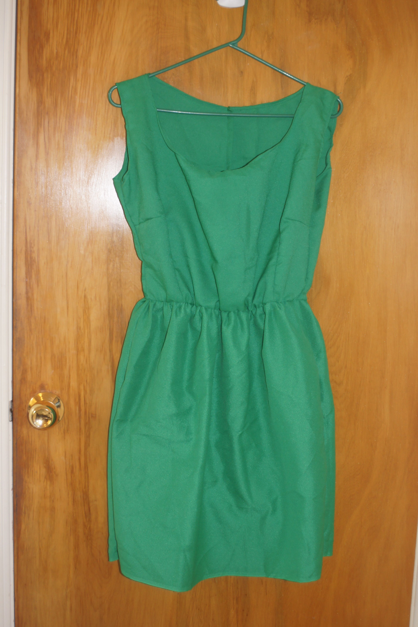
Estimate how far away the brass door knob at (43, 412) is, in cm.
160.7
